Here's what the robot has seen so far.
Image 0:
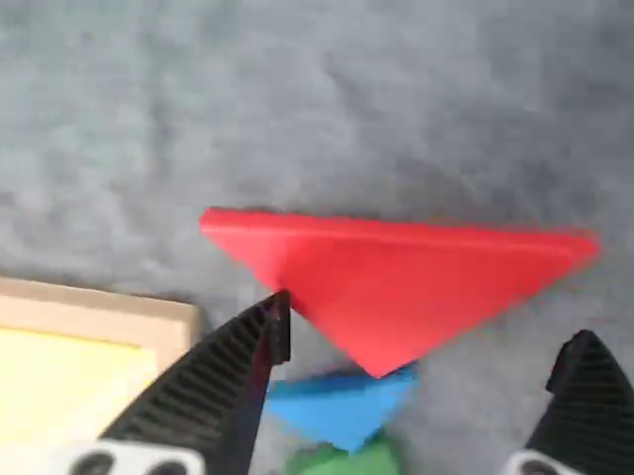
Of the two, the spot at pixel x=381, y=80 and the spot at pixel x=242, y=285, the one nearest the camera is the spot at pixel x=381, y=80.
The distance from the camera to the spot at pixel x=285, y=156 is 10 cm.
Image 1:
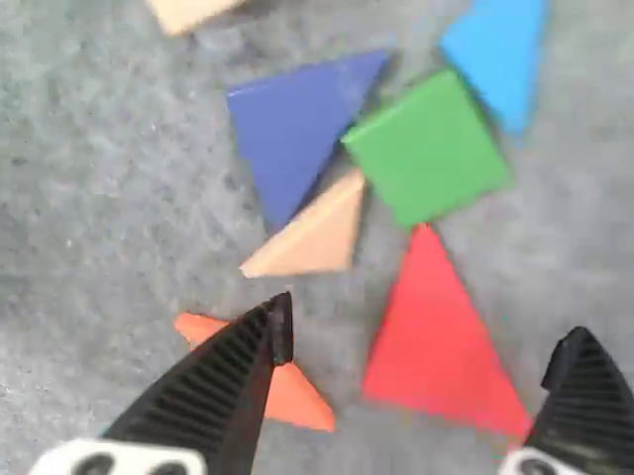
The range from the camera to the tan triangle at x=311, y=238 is 15 cm.
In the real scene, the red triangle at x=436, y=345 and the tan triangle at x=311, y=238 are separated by 6 cm, point to point.
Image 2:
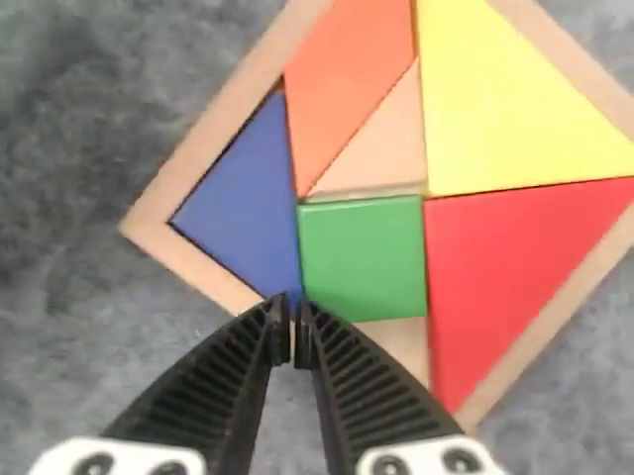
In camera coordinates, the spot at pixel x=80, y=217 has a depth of 13 cm.
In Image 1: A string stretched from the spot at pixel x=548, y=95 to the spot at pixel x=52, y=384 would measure 22 cm.
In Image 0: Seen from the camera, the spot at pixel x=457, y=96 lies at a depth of 10 cm.
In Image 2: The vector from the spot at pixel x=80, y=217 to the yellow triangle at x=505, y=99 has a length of 12 cm.
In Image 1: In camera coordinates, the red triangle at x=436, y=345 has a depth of 17 cm.
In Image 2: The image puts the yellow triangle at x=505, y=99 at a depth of 12 cm.
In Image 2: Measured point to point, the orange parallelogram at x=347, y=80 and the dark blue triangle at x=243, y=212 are 5 cm apart.
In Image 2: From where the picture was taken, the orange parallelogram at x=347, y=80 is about 12 cm away.
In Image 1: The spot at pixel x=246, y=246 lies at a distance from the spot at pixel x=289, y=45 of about 7 cm.
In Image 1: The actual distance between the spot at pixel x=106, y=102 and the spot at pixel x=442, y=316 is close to 13 cm.
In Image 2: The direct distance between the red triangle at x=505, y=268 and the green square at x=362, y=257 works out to 4 cm.
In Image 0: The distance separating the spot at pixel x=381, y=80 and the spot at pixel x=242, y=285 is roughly 6 cm.
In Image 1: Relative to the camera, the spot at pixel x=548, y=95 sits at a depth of 13 cm.
